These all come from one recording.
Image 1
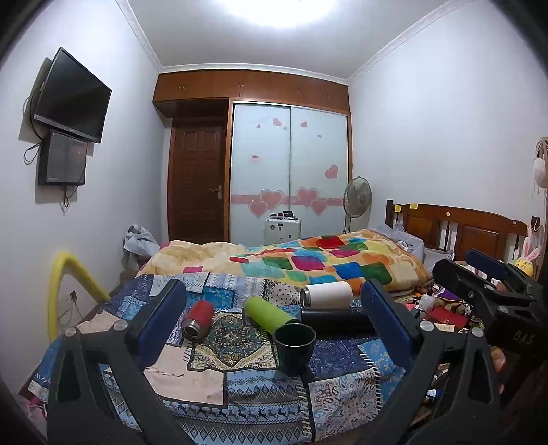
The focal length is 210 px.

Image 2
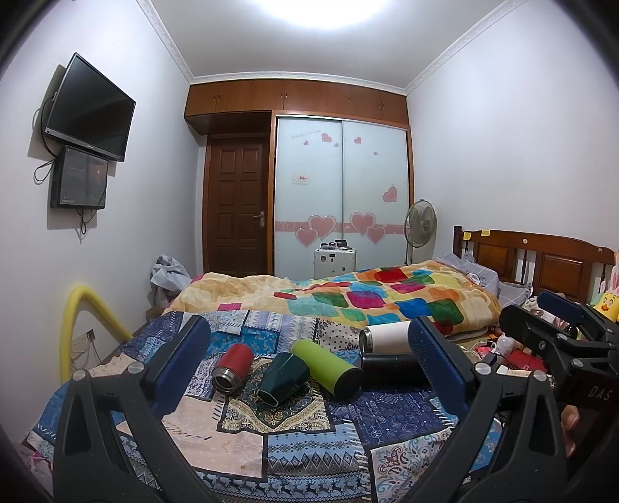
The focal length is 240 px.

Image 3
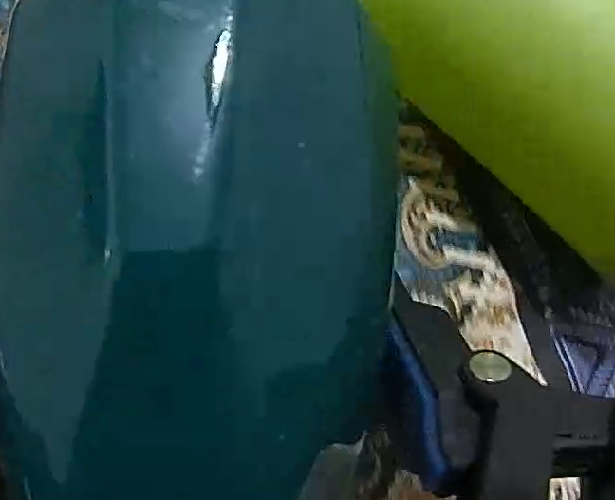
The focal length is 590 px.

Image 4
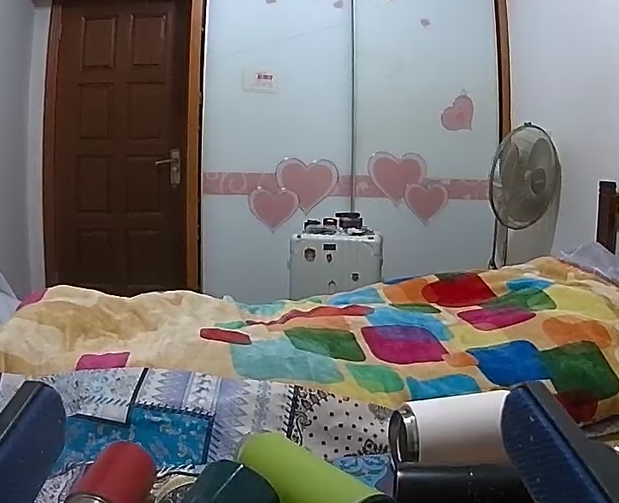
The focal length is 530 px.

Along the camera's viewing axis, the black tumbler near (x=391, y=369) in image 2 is 37.7 centimetres out.
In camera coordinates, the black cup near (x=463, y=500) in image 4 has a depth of 38.9 centimetres.
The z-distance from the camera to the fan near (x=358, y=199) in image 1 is 204.6 centimetres.
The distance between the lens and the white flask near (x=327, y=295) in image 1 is 52.9 centimetres.
